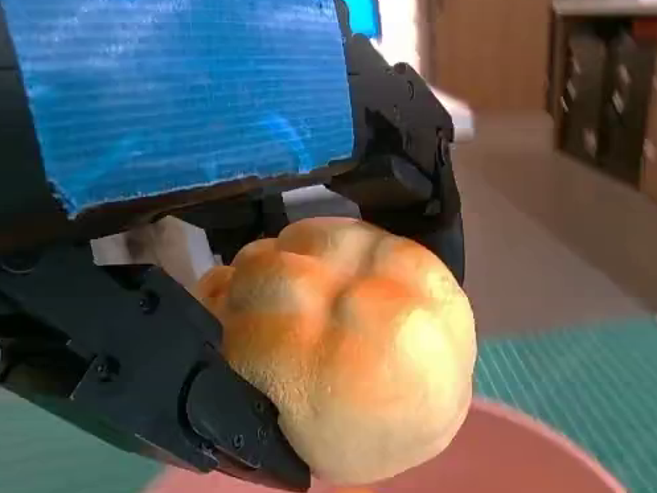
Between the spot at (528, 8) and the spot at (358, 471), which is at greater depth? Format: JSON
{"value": "spot at (528, 8)"}
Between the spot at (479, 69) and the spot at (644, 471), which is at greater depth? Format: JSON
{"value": "spot at (479, 69)"}
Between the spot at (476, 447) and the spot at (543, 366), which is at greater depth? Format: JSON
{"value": "spot at (543, 366)"}
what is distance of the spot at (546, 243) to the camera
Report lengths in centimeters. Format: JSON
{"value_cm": 204.4}
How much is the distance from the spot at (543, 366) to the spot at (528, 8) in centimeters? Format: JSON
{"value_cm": 348.0}
